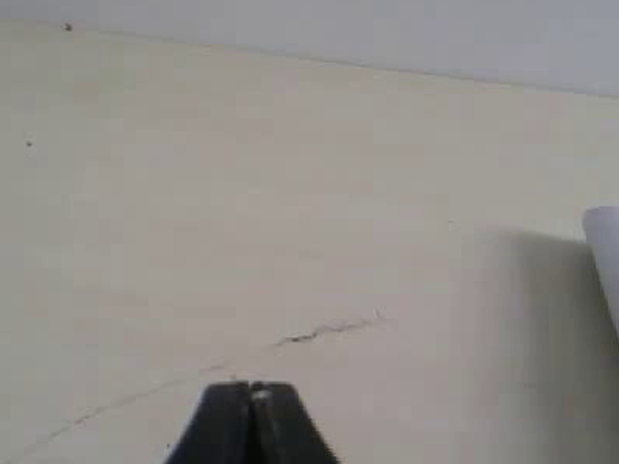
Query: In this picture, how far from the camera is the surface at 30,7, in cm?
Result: 66.5
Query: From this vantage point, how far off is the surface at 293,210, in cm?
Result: 47.9
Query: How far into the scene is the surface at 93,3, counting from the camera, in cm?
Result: 65.8
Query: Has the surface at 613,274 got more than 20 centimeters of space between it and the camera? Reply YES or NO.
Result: YES
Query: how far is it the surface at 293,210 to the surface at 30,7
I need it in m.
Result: 0.352
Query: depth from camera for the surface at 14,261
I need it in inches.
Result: 16.0
